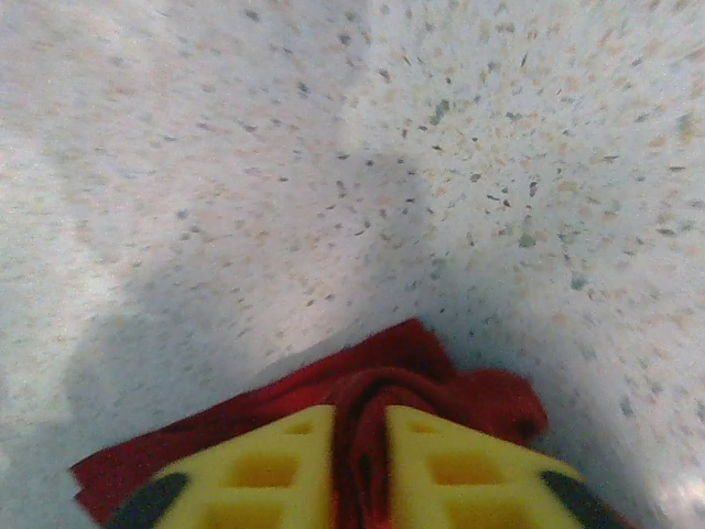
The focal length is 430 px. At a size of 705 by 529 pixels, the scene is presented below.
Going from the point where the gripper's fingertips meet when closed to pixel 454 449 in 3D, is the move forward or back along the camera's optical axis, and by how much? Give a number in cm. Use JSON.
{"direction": "back", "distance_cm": 2.2}

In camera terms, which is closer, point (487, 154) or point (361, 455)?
point (361, 455)

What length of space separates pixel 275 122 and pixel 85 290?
136mm

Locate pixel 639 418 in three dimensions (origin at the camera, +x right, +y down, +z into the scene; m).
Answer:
(0.076, 0.040, 0.114)

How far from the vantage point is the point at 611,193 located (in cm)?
10.8

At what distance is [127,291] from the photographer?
195 millimetres

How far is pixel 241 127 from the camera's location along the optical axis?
153 mm

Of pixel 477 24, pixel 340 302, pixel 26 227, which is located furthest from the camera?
pixel 26 227

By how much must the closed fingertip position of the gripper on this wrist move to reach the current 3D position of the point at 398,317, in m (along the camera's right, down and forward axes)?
(0.013, -0.019, 0.047)

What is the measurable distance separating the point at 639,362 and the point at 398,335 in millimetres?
66

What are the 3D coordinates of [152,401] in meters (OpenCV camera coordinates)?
(-0.095, 0.062, 0.201)

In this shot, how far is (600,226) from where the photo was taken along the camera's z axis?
111 mm

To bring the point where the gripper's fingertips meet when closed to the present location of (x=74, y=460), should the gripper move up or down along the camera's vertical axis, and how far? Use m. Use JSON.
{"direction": "down", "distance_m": 0.073}

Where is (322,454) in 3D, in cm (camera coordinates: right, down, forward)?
(-0.5, 3.0, 7.0)

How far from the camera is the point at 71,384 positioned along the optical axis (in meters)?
0.23

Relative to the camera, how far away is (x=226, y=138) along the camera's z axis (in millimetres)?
157

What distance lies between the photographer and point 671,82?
99 mm

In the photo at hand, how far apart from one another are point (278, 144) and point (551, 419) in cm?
12.2

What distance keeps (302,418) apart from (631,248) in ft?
0.30

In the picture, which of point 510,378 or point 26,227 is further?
point 26,227

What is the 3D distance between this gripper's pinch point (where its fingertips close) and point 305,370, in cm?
6.2

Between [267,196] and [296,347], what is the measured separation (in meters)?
0.06

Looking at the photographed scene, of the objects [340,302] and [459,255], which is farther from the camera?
[340,302]

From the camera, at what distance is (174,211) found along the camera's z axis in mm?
174

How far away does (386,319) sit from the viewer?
14.2 centimetres

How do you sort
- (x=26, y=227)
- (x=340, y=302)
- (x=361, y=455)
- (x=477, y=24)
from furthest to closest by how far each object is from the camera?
(x=26, y=227) → (x=340, y=302) → (x=477, y=24) → (x=361, y=455)
